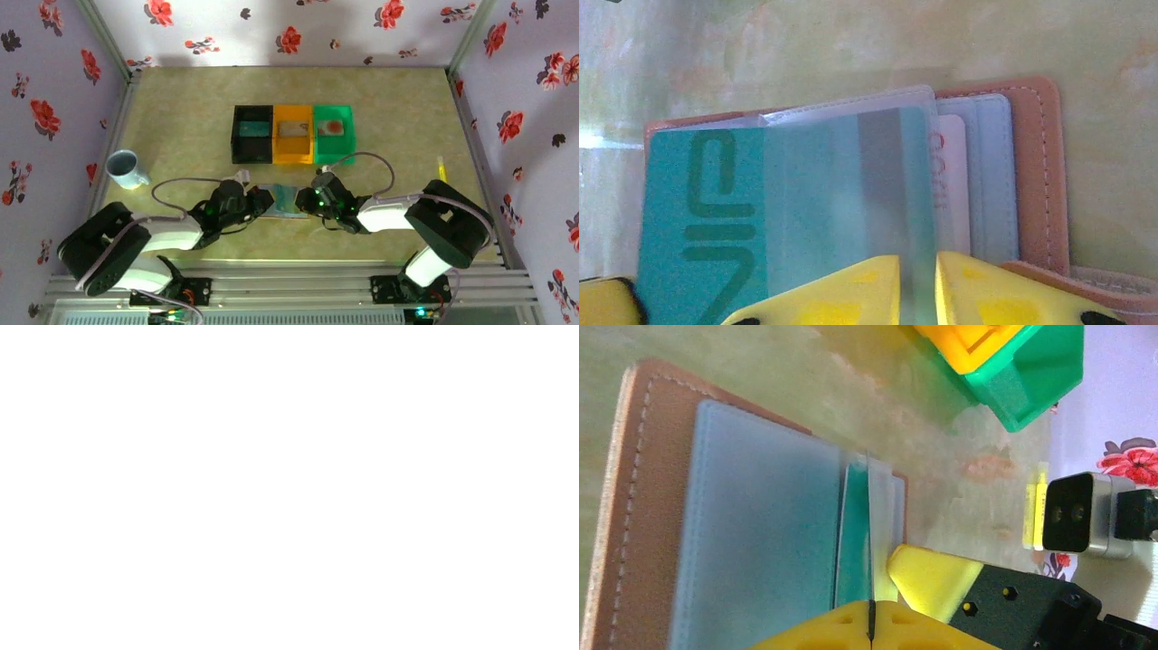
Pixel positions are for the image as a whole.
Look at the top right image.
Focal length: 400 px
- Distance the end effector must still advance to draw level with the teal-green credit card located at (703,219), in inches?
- 0.9 inches
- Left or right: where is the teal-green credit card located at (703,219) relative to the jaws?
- Left
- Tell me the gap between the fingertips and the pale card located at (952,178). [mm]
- 23 millimeters
